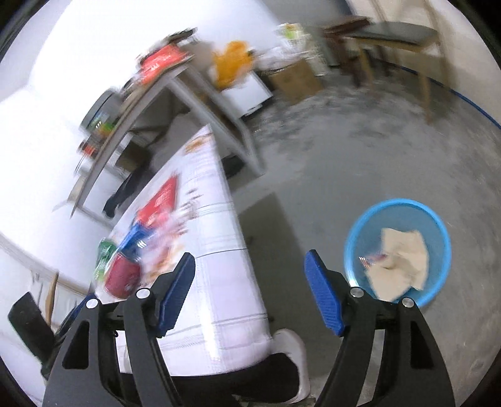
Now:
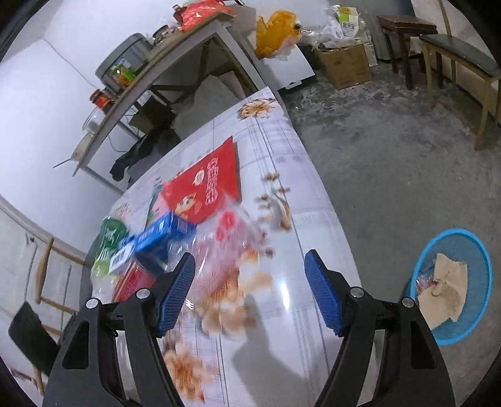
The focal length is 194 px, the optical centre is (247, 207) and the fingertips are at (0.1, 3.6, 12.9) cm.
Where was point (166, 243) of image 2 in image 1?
[136, 242]
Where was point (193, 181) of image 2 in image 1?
[155, 204]
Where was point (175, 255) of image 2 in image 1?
[142, 250]
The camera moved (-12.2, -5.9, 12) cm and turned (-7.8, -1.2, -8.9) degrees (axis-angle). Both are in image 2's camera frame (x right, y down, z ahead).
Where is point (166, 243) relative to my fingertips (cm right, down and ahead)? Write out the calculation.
Match in image 1: (136, 242)
Lens distortion: large, but it mostly cancels out here
With the camera's turn undone = (136, 242) rotated by (7.8, 1.2, 8.9) degrees = (140, 198)
Disparity in y = 198 − 243 = -45 px
Pixels from centre = 198 − 207 = -9 px
Depth = (focal length × move down − pixels from centre × move ahead) / disparity = (194 × (-5.9) − (-9) × 12) / (-45) = (-1144.6 − (-108)) / (-45) = -1036.6 / (-45) = 23.0 cm
Right of the camera ≈ -10.4 cm
Down from the camera ≈ 4.6 cm
Offset = (right, down, depth) − fingertips = (-10.4, 4.6, 23.0) − (0.1, 3.6, 12.9) = (-10.5, 1.0, 10.1) cm
Is that point where the fingertips would close? no
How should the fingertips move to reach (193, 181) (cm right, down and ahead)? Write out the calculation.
Match in image 1: (155, 204)
Lens distortion: too large to triangulate
Depth ≈ 33.7 cm
Right of the camera ≈ -9.8 cm
Down from the camera ≈ -4.7 cm
Offset = (right, down, depth) − fingertips = (-9.8, -4.7, 33.7) − (0.1, 3.6, 12.9) = (-9.9, -8.3, 20.8) cm
Is that point where the fingertips would close? no
